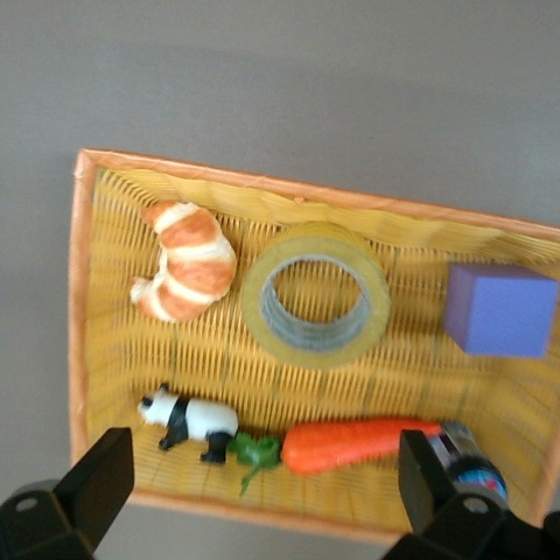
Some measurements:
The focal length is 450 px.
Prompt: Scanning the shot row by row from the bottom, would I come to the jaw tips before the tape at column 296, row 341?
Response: Yes.

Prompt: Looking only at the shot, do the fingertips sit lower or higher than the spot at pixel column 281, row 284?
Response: Lower.

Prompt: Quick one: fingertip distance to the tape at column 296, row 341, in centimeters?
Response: 20.3 centimeters.

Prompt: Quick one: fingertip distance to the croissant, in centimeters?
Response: 20.5 centimeters.

